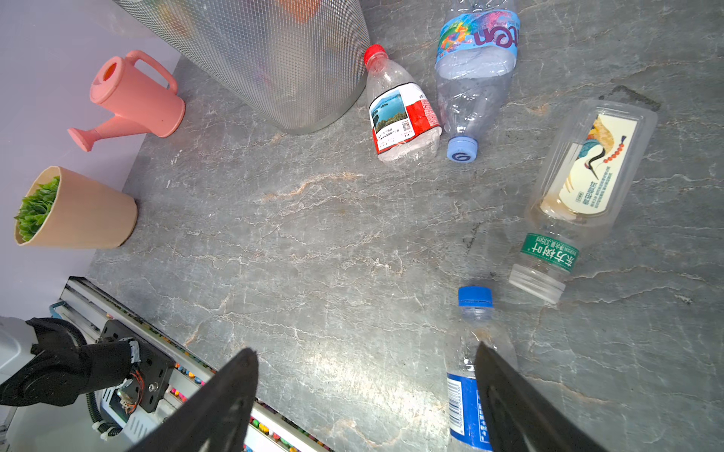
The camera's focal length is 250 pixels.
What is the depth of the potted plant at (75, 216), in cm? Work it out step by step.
True span ≈ 12.6 cm
Edges: (74, 248), (78, 174)
Span in pixels = sqrt((78 - 74)^2 + (248 - 174)^2) = 74 px
Depth = focal length * true span / span in pixels = 250 * 12.6 / 74 = 42.6 cm
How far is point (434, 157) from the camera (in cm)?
32.2
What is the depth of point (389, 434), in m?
0.261
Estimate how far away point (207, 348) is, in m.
0.375
